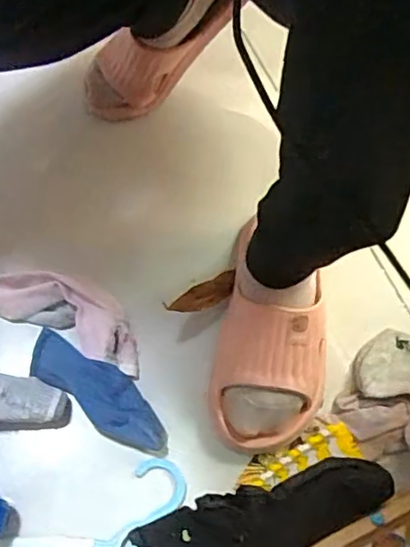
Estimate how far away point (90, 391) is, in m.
0.524
